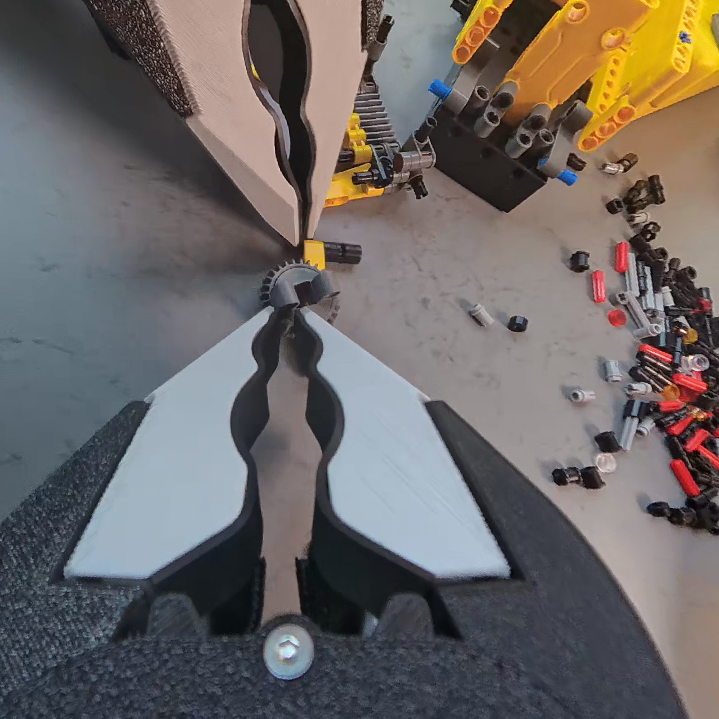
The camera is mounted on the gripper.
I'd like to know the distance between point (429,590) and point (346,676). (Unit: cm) Roughly 1.8 centimeters
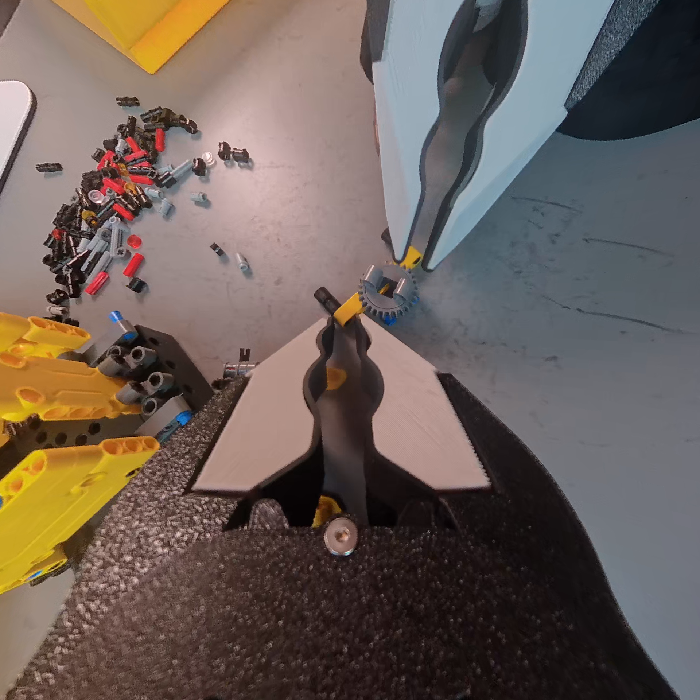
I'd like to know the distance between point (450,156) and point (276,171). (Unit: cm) Roughly 10.5 centimeters
